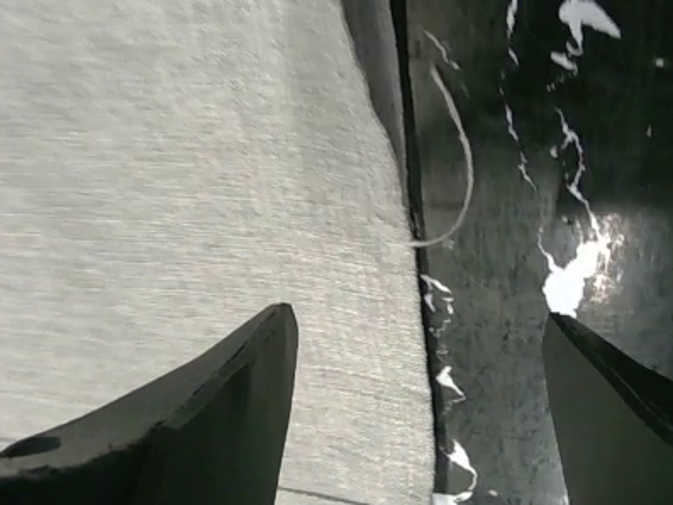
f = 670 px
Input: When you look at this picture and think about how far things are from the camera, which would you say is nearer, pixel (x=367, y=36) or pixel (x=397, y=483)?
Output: Pixel (x=367, y=36), I think.
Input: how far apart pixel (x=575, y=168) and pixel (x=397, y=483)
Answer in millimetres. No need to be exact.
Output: 137 mm
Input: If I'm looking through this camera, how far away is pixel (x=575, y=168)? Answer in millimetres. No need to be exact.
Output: Depth: 157 mm.
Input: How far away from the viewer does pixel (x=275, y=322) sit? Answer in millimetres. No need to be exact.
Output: It's 138 mm away.
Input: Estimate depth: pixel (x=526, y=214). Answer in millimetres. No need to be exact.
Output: Maybe 168 mm.
